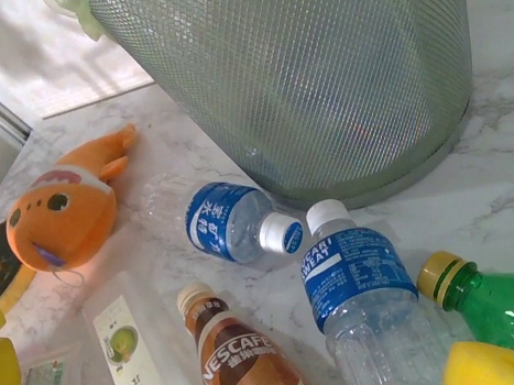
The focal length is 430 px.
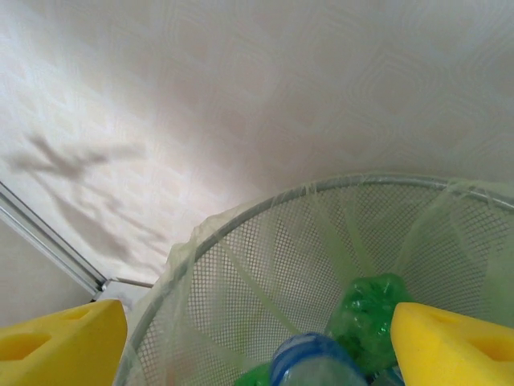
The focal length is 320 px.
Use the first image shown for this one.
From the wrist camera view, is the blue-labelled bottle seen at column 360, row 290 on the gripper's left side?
no
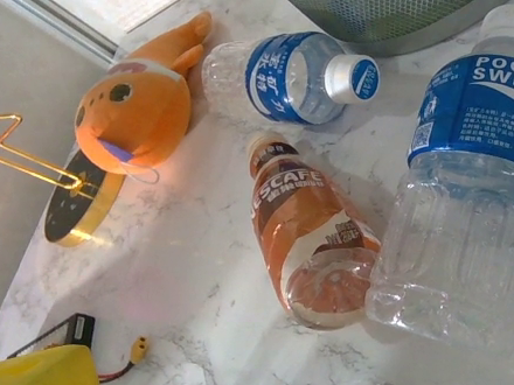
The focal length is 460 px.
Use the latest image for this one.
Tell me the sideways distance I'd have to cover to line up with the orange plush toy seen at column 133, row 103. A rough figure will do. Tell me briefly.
Just about 0.17 m left.
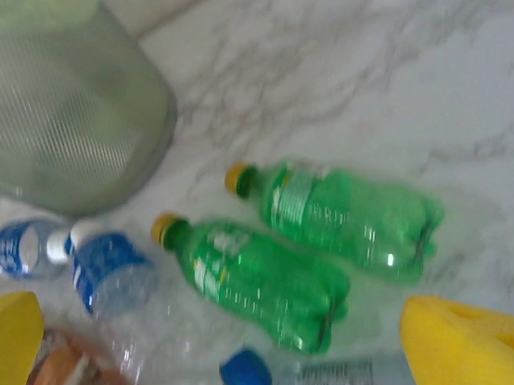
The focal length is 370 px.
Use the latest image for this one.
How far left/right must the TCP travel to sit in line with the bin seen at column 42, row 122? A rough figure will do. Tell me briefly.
Something like 0.14 m left.
